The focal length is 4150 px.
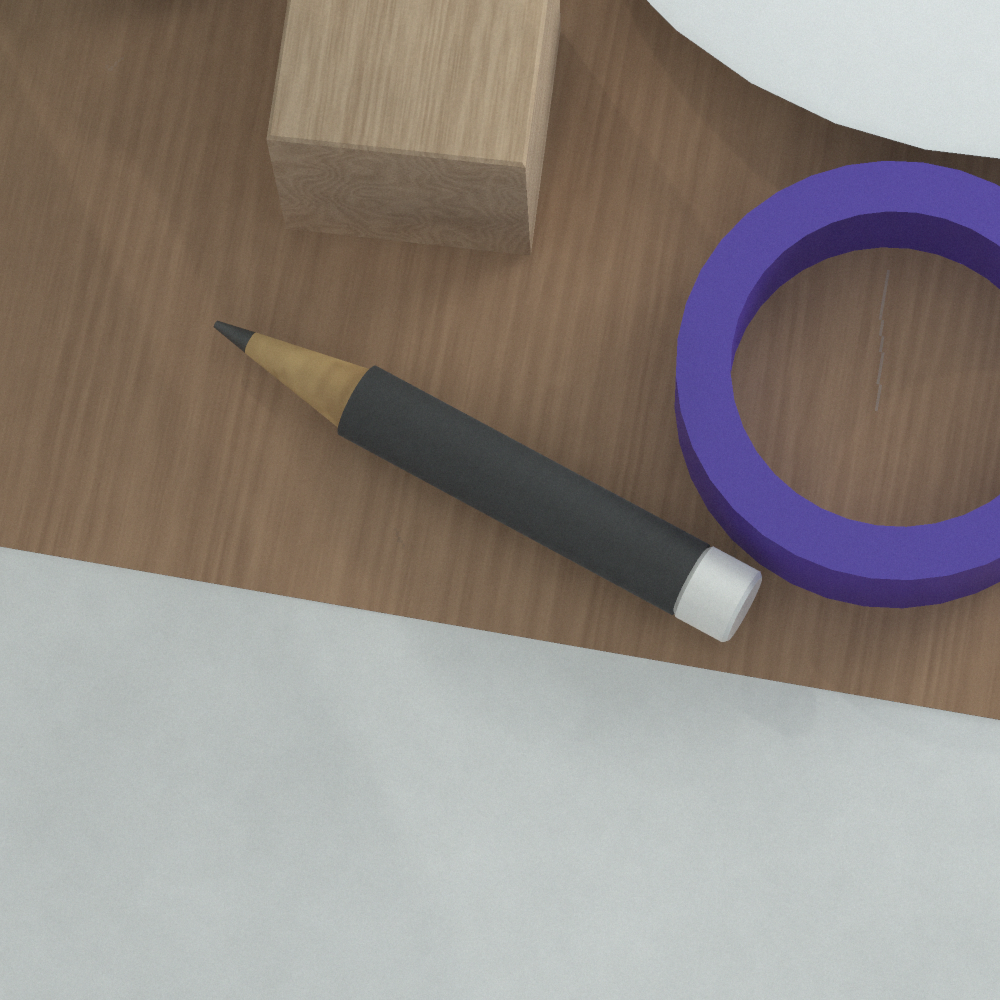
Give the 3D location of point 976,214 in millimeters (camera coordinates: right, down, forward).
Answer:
(110, -66, 957)

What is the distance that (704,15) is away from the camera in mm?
977

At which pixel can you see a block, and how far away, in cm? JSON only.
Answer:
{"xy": [414, 119], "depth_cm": 93.1}

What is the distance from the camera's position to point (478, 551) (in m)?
0.962

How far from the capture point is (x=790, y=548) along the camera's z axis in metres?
0.935

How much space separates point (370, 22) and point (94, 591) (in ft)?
0.481

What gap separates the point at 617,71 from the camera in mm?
996

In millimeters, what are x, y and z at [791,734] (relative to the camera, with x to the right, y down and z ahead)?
(67, 54, 948)

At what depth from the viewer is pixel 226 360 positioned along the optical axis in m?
0.977

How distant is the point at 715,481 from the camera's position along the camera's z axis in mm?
940

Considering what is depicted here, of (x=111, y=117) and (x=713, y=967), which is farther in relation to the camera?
(x=111, y=117)

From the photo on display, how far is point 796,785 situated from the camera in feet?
3.098

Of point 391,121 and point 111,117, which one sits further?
point 111,117

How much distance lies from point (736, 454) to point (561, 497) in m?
0.041

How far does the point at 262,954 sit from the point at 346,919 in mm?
20

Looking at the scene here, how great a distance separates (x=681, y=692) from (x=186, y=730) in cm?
11.4

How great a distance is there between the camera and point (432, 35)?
936 mm
